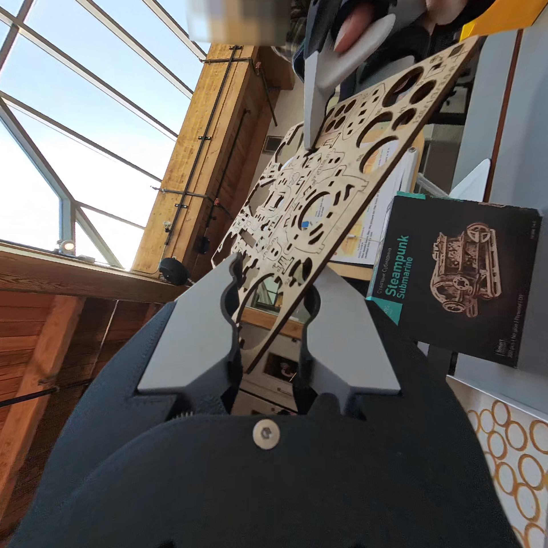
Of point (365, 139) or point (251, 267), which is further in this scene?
point (365, 139)

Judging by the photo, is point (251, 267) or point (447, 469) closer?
point (447, 469)

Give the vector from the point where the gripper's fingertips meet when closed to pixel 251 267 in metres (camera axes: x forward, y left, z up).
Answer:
(0.006, 0.015, -0.010)

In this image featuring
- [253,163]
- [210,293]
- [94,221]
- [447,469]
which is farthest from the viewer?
[253,163]

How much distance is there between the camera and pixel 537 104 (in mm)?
343

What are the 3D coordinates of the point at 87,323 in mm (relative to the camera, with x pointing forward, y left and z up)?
(2563, 2079, -555)

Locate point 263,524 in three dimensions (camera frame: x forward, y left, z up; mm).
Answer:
(39, 2, -42)

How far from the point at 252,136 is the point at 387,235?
5.472 m

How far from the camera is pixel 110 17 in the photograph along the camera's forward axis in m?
3.164

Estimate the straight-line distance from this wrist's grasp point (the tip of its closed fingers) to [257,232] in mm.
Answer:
32

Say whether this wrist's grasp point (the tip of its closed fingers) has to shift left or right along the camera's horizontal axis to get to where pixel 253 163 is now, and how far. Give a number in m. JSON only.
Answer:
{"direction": "left", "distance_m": 0.430}

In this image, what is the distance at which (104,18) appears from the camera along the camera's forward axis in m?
3.145

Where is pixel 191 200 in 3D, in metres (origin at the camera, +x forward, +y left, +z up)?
(3.520, 1.256, 1.121)

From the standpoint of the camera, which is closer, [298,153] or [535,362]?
[298,153]

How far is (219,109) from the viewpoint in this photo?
372.6cm

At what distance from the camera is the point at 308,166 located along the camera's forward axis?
0.526 feet

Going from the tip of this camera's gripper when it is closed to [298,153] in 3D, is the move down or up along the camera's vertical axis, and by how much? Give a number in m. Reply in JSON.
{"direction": "up", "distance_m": 0.080}

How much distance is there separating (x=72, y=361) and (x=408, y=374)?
11.298ft

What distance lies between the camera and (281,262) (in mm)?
131

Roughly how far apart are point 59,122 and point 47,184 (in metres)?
0.822

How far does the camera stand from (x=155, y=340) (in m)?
0.077

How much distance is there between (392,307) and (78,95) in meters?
4.624

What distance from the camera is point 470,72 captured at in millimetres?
2226

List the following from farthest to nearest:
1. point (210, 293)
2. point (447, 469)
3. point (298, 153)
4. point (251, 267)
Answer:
point (298, 153) > point (251, 267) > point (210, 293) > point (447, 469)

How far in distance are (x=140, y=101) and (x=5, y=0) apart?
4.650 ft

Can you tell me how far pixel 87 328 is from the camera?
257.6cm

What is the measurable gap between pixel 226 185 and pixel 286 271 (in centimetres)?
481.1
